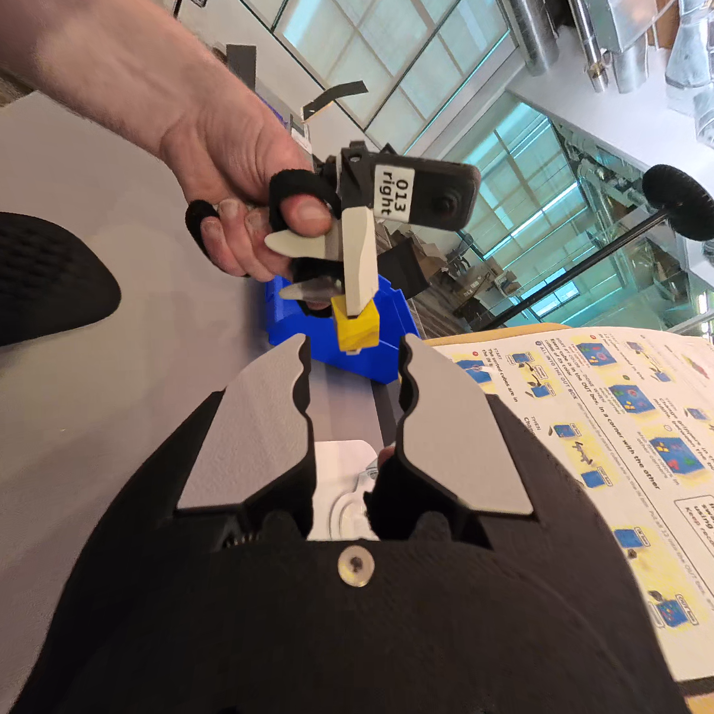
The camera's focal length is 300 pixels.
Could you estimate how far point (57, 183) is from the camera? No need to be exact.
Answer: 35 cm
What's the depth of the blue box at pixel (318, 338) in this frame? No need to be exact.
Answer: 45 cm
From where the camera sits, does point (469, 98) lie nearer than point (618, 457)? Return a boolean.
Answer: false
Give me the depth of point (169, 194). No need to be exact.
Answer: 48 cm
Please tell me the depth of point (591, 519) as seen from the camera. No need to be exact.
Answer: 6 cm
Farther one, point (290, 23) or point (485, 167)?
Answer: point (485, 167)
